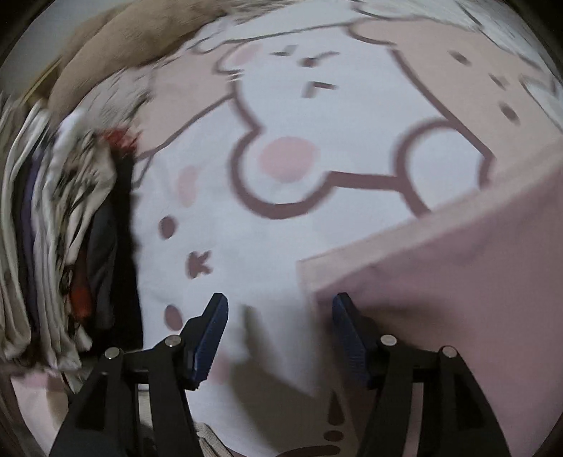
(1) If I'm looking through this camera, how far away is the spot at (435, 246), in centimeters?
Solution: 11.0 centimeters or so.
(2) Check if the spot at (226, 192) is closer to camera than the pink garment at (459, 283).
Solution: No.
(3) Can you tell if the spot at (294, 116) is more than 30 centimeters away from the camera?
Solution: No.
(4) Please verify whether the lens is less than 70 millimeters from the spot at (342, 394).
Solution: No.
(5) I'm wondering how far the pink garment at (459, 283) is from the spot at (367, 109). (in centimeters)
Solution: Close to 14.3 centimeters.
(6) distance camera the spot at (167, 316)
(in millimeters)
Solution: The spot at (167, 316) sits about 166 millimeters away.
